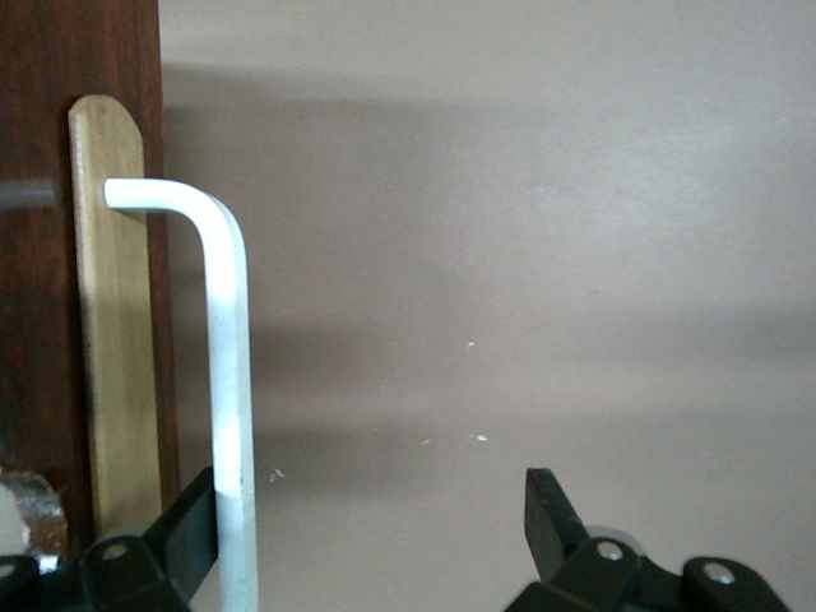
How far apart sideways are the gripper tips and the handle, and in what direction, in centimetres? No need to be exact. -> 7 to the left
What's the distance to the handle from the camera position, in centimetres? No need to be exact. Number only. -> 13
